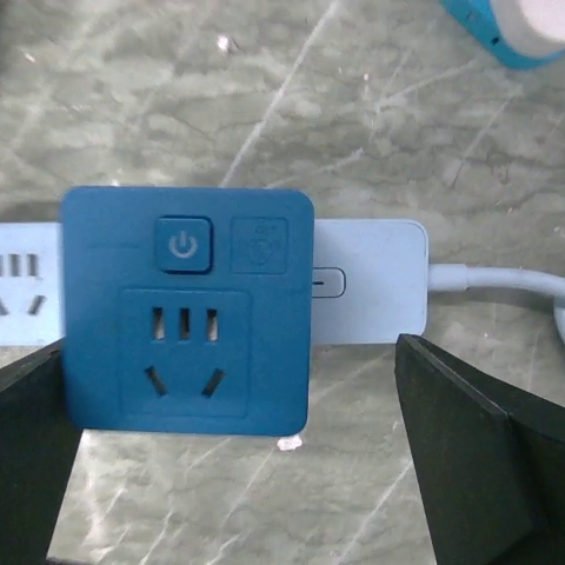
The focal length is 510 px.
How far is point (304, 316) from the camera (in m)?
0.118
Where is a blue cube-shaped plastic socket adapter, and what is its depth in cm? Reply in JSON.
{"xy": [190, 258], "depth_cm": 11.5}
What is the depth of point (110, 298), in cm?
11.9
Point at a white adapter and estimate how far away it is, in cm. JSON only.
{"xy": [543, 26], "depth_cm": 16.3}
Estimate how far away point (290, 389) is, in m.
0.120
